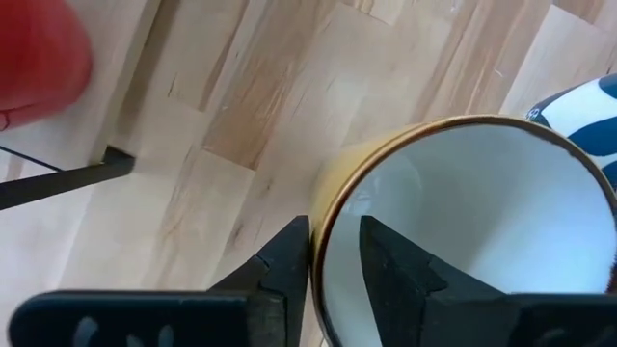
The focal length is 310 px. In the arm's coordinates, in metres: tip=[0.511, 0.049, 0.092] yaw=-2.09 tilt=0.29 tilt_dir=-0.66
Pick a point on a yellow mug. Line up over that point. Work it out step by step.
Yellow mug: at (485, 187)
Going straight down, the gripper lands at: (320, 196)
Gap right in the image ≈ 0.058 m
Gap up in the image ≈ 0.014 m
Image right, in the arm's axes = (cos(yaw), sin(yaw)) = (cos(-2.09), sin(-2.09)) = (-0.496, -0.868)
Image up, in the arm's axes = (-sin(yaw), cos(yaw)) = (0.868, -0.496)
Move = gap right · image right + gap up · image up = 0.058 · (-0.496, -0.868) + 0.014 · (0.868, -0.496) = (-0.017, -0.057) m
Target = tip + move = (0.511, 0.049) + (-0.017, -0.057) = (0.494, -0.008) m
Distance to move = √((-0.017)² + (-0.057)²) = 0.059 m
Lined up before moving (within 0.02 m)? 0.059 ≥ 0.02, so no
